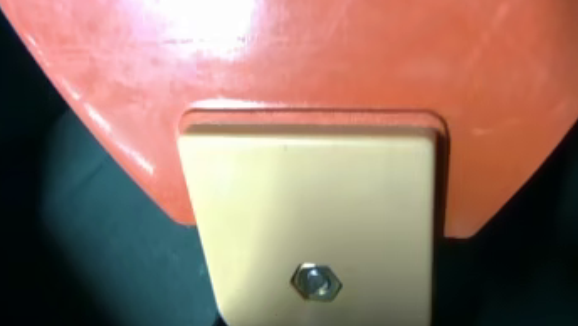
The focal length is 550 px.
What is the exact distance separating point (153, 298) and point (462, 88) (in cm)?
11.2

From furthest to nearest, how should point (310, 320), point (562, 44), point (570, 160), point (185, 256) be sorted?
point (185, 256) → point (570, 160) → point (310, 320) → point (562, 44)

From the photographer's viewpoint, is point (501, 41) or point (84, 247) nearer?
point (501, 41)

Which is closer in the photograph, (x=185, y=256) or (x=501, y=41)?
(x=501, y=41)

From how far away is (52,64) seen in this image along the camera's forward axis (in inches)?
3.01

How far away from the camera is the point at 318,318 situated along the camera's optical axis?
0.082 meters

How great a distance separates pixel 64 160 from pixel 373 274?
0.355 feet

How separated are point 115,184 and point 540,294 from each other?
0.114m

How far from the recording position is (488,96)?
0.215 feet

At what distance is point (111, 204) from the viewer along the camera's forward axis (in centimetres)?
15.3

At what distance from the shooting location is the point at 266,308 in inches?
3.26

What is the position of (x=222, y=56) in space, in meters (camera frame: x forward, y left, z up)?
(0.070, 0.008, 0.013)

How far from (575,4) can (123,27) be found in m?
0.054

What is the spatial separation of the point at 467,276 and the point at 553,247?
0.022 meters

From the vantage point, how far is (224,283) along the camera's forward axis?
0.082m

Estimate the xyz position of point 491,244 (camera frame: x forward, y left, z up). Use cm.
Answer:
(12.9, -5.0, -2.0)

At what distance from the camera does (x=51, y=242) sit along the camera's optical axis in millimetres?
157

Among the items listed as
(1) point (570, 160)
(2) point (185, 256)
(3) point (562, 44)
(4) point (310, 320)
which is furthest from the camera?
(2) point (185, 256)

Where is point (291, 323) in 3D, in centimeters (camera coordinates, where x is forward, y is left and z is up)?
(8.3, -0.1, -2.5)

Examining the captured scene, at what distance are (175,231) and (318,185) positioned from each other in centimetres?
8.5

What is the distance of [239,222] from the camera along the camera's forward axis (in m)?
0.077

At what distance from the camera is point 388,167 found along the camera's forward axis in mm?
68

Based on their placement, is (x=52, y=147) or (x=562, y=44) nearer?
(x=562, y=44)
